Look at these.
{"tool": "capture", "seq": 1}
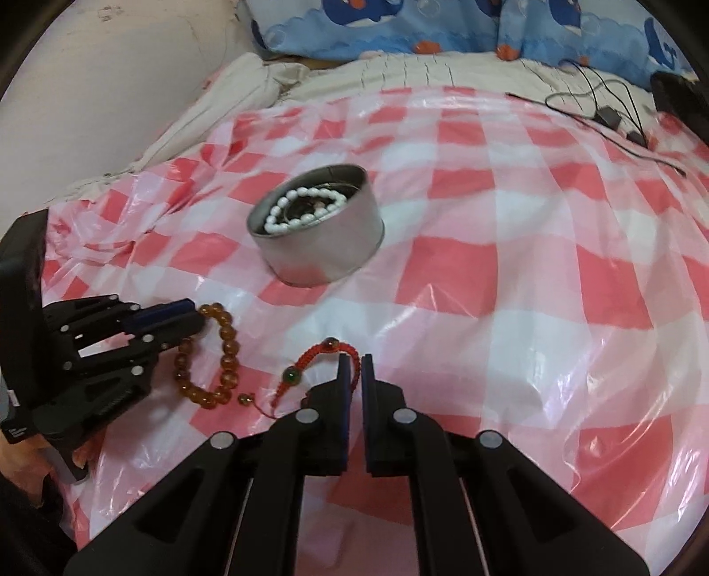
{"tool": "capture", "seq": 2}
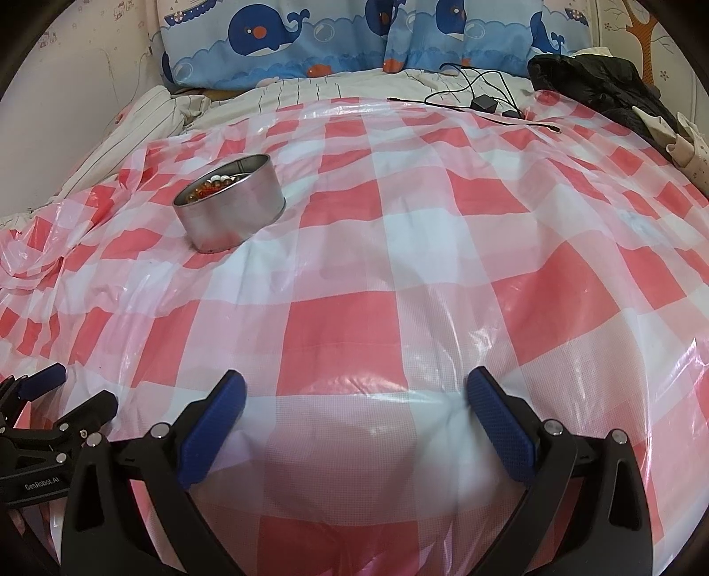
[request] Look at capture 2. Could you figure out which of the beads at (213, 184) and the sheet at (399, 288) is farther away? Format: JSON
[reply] {"result": "beads"}
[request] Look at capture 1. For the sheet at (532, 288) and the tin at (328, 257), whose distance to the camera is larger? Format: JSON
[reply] {"result": "tin"}
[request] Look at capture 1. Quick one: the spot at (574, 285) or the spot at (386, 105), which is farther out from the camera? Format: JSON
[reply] {"result": "spot at (386, 105)"}
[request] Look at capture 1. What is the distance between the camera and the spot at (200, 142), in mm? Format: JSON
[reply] {"result_mm": 518}
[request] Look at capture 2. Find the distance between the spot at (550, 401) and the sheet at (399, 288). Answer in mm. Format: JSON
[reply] {"result_mm": 91}
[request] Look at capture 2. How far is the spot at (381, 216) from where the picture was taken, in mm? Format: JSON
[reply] {"result_mm": 168}
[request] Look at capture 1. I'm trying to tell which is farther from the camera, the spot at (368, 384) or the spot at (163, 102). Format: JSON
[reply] {"result": "spot at (163, 102)"}
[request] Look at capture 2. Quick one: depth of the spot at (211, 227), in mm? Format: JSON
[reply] {"result_mm": 190}
